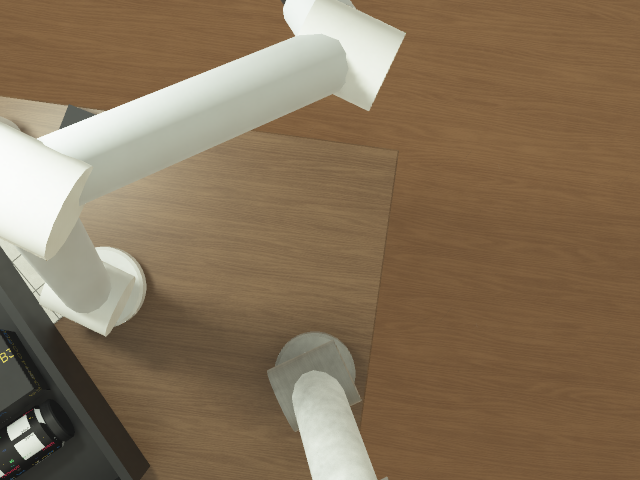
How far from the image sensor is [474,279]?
2.509 meters

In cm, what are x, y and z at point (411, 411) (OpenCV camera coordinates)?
(19.0, 35.7, 250.9)

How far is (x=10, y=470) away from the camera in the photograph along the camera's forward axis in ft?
4.922

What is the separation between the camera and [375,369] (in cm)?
250.9

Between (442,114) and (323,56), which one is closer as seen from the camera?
(323,56)

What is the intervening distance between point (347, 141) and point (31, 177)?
166.2cm

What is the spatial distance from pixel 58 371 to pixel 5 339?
0.102m

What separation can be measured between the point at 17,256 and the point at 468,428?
1.238 meters

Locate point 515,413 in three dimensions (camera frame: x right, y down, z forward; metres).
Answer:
(0.407, 0.361, 2.509)

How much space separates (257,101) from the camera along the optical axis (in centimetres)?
101.2

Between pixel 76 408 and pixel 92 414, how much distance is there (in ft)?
0.082

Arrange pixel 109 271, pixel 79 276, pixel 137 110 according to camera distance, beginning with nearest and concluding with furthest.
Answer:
pixel 137 110
pixel 79 276
pixel 109 271

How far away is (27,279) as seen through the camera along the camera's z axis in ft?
5.114

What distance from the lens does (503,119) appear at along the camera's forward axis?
2508 mm

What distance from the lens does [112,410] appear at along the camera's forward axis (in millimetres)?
1558

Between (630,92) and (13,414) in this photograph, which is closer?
(13,414)

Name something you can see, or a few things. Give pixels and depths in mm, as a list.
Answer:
- jar (33, 438): 1494 mm

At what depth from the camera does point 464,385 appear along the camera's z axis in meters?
2.509
